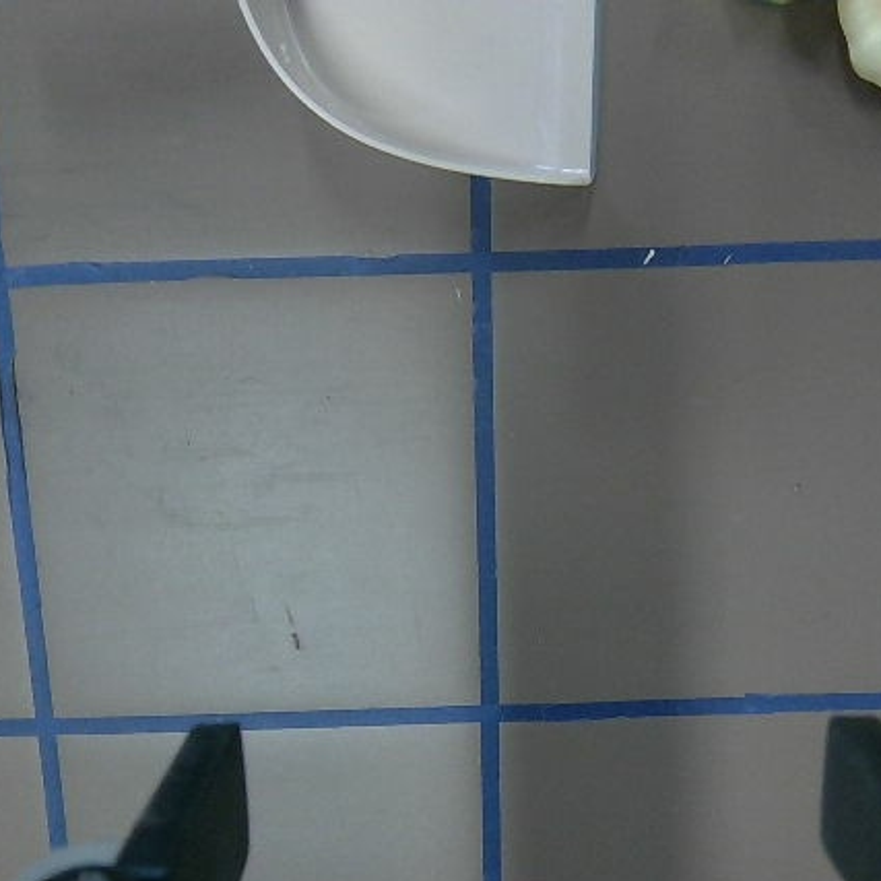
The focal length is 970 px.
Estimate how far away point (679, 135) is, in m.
0.464
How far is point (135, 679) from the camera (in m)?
0.515
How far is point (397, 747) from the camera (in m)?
0.523
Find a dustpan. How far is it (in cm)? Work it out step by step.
Position in the image: (477, 87)
Opposite edges: (294, 92), (595, 92)
Span in pixels = 595 − 294 = 301 px
Physical span ≈ 14.2 cm
Depth = focal length × physical span ÷ span in pixels = 970 × 14.2 ÷ 301 = 45.8 cm
